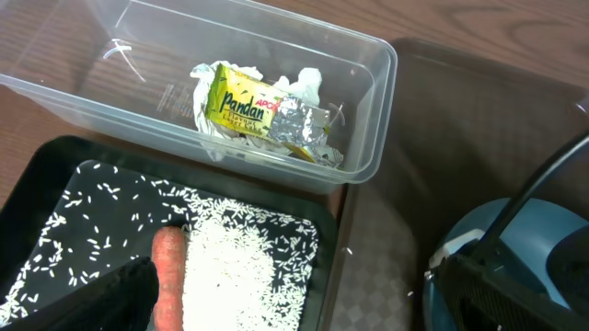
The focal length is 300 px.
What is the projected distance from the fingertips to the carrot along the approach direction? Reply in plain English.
125 mm.

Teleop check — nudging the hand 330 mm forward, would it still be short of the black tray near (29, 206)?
No

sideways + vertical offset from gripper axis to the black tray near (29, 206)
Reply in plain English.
Move the gripper 231 mm to the left and 72 mm down.

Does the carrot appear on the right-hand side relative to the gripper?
No

